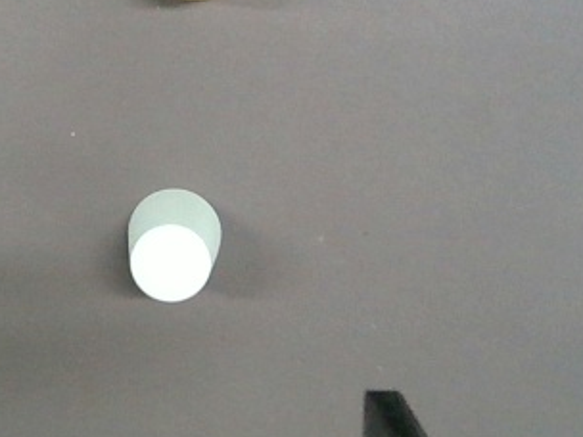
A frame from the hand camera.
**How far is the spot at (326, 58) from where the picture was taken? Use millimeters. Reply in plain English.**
Estimated at 580 mm.

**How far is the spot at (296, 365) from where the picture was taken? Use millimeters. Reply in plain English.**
Estimated at 634 mm.

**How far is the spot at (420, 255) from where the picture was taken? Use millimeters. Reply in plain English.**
Estimated at 626 mm.

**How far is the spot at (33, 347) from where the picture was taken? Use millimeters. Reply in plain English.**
Estimated at 603 mm.

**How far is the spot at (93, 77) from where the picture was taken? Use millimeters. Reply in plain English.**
Estimated at 559 mm.

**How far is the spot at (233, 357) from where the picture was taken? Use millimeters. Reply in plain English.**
Estimated at 626 mm.

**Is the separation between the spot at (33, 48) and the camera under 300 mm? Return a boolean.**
false

